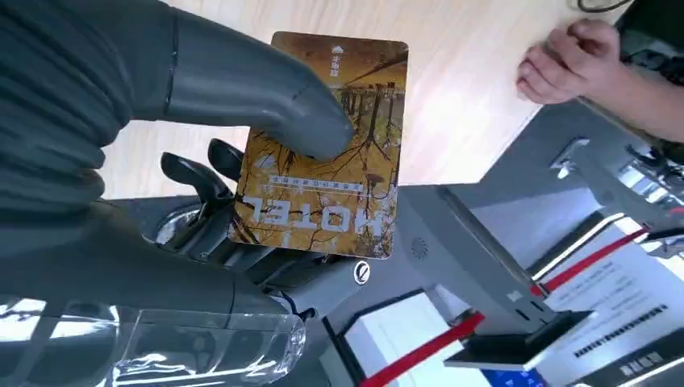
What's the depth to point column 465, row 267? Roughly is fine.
Approximately 51 inches
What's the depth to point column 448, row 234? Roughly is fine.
Approximately 56 inches
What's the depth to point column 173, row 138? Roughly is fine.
Approximately 10 inches
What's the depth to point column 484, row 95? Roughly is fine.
Approximately 17 inches
